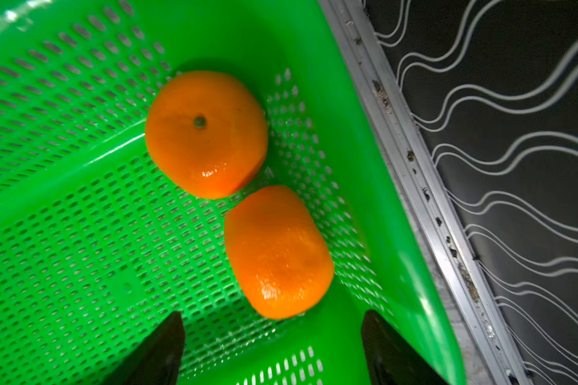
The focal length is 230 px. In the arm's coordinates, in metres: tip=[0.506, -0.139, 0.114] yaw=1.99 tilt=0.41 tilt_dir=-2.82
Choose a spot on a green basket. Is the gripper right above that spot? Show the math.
Green basket: pixel (65, 208)
Where the gripper would land: (275, 299)
Offset right in the picture ~ -0.162 m
Offset up in the picture ~ 0.037 m
Picture right, in the arm's axes = (cos(yaw), sin(yaw)) = (cos(1.99), sin(1.99)) = (-0.407, 0.913)
Picture up, in the arm's axes = (-sin(yaw), cos(yaw)) = (-0.913, -0.407)
Move = offset right * picture right + offset up * picture up = -0.162 * (-0.407, 0.913) + 0.037 * (-0.913, -0.407) = (0.032, -0.163) m
Goal = tip + move = (0.506, -0.139) + (0.032, -0.163) = (0.538, -0.302) m
Distance to move = sqrt(0.032**2 + (-0.163)**2) = 0.166 m
Lined up (within 0.02 m)? 0.166 >= 0.02, so no
